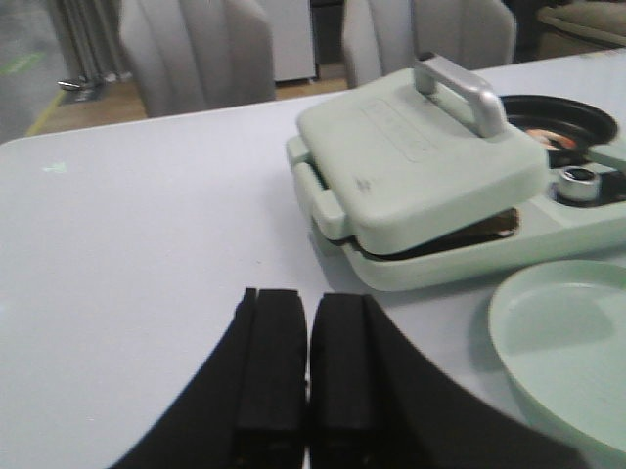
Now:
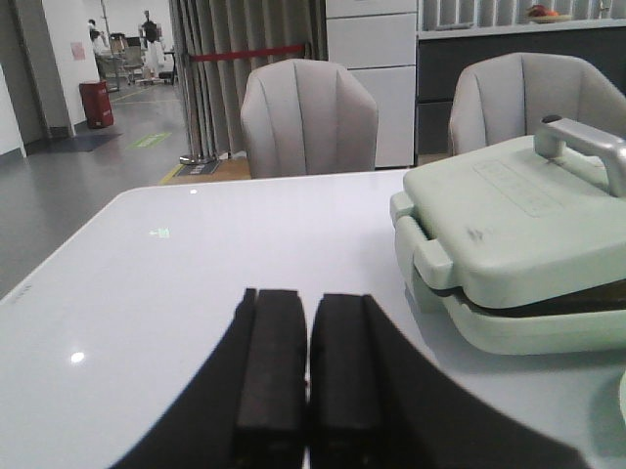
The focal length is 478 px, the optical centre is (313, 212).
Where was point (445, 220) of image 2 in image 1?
[337, 170]
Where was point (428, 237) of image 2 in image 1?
[324, 186]
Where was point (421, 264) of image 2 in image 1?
[318, 216]
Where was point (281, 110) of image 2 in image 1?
[166, 30]
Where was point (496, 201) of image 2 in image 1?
[382, 147]
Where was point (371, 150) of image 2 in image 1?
[268, 68]
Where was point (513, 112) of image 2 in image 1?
[404, 22]
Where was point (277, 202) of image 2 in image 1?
[173, 146]
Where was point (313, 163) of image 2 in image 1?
[210, 86]
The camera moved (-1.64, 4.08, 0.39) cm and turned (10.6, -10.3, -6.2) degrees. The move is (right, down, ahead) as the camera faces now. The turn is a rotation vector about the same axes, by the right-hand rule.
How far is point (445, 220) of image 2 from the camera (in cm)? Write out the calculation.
In image 1: (337, 170)
Lens distortion: small
Corrected for the turn = (337, 170) rotated by (-10.6, 10.3, 6.2) degrees = (425, 267)
Disparity in y = 267 - 220 = 47 px
Pixels from centre = 267 - 212 = 55 px
Depth = (focal length * move down - pixels from centre * move ahead) / disparity = (478 * 4.08 - 55 * 0.39) / 47 = (1950.24 - 21.45) / 47 = 1928.79 / 47 = 41.0 cm
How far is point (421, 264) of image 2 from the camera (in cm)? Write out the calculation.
In image 1: (318, 216)
Lens distortion: small
Corrected for the turn = (318, 216) rotated by (-10.6, 10.3, 6.2) degrees = (401, 312)
Disparity in y = 312 - 264 = 48 px
Pixels from centre = 312 - 212 = 100 px
Depth = (focal length * move down - pixels from centre * move ahead) / disparity = (478 * 4.08 - 100 * 0.39) / 48 = (1950.24 - 39) / 48 = 1911.24 / 48 = 39.8 cm
